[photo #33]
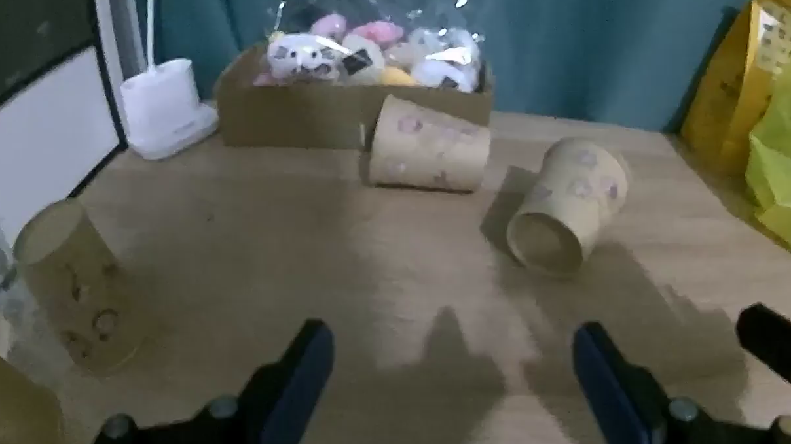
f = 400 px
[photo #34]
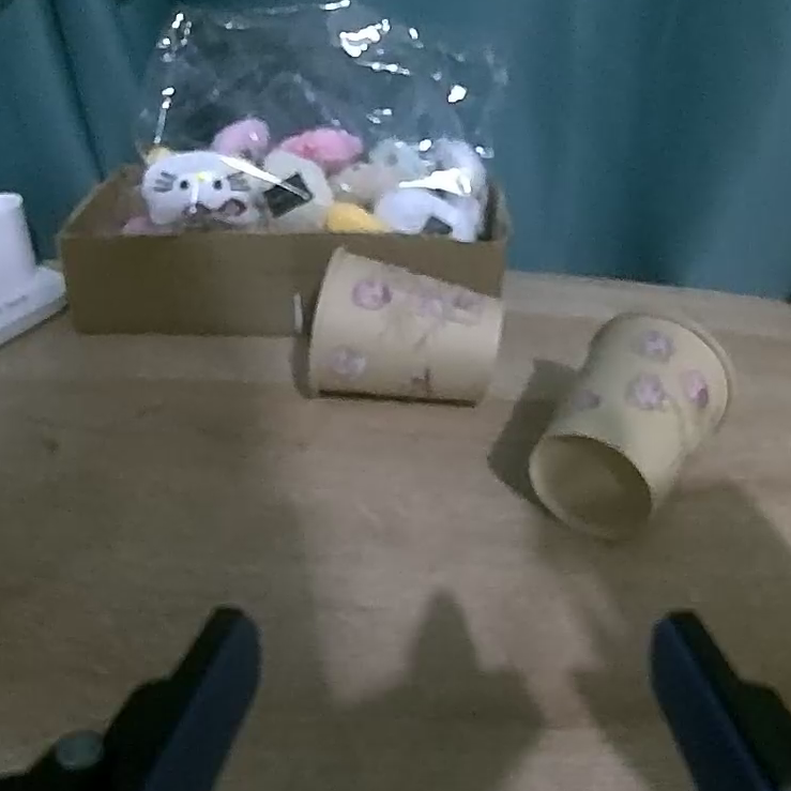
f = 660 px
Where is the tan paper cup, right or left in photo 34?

Right

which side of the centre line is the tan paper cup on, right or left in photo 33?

Right

